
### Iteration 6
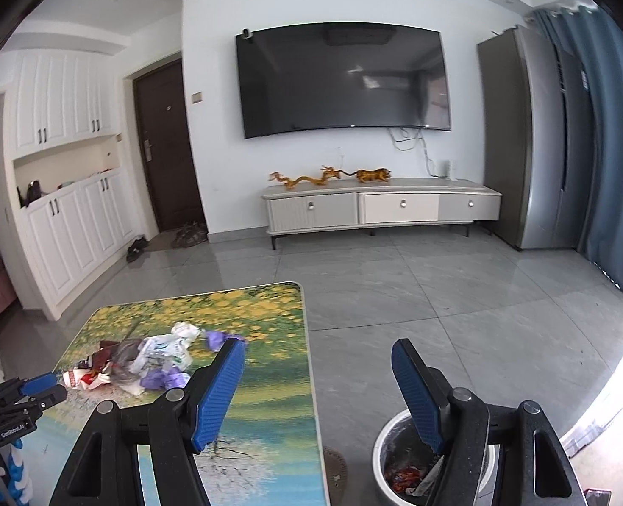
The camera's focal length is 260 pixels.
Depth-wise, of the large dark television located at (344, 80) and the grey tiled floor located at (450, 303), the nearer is the grey tiled floor.
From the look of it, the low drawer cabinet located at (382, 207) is 1.72 m from the camera.
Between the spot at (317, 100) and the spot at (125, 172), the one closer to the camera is the spot at (317, 100).
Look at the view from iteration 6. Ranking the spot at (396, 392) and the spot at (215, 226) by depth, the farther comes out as the spot at (215, 226).

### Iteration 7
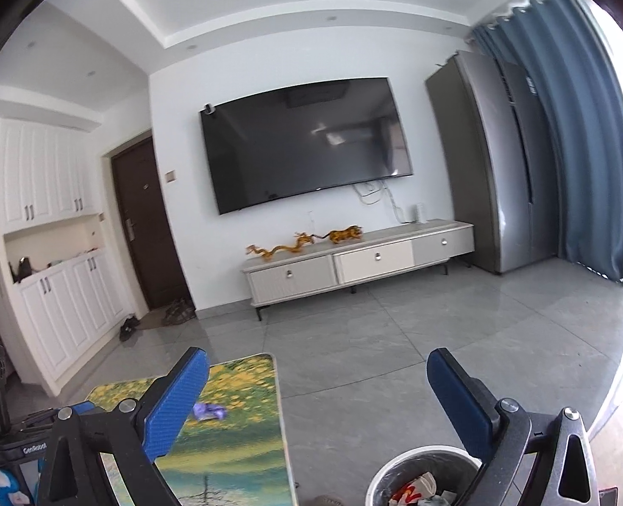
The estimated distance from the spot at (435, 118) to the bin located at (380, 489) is 2.49 m.
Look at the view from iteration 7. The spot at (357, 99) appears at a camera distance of 1.81 m.
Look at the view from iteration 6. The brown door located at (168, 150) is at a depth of 2.39 m.

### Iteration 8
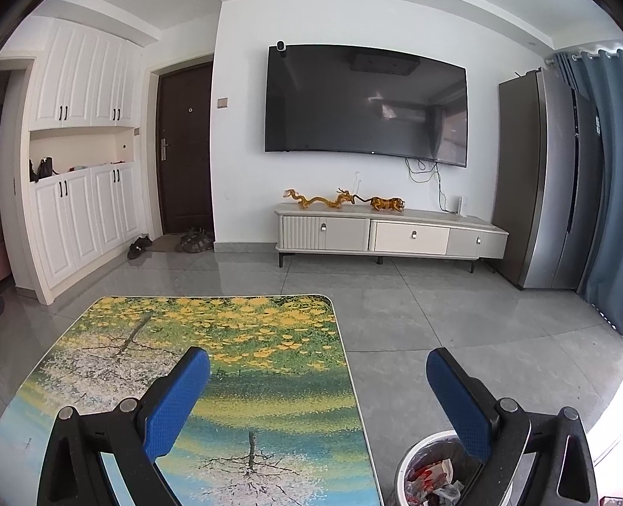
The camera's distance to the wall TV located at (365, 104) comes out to 1.66 m.
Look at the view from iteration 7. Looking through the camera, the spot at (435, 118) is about 1.91 m away.
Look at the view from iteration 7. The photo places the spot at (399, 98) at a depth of 1.87 m.
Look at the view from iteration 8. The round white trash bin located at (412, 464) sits 0.36 m from the camera.
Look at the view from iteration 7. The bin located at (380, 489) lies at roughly 0.35 m from the camera.
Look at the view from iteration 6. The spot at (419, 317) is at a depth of 1.07 m.
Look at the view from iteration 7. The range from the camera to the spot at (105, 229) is 2.28 m.
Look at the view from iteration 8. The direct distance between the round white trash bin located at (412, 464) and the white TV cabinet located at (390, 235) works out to 1.51 m.
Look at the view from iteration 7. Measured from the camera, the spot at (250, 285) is 1.78 m away.
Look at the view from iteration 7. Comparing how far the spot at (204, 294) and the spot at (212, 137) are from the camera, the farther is the spot at (204, 294).
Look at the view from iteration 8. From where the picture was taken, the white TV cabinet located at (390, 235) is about 1.73 m away.
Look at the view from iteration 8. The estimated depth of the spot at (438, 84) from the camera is 1.54 m.
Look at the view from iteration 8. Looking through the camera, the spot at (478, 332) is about 1.10 m away.
